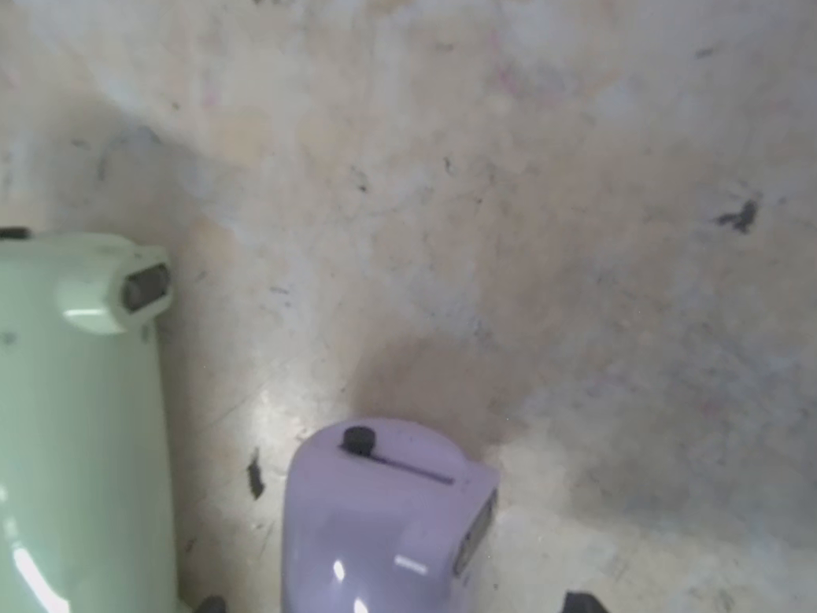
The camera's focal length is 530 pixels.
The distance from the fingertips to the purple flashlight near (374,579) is 16mm.
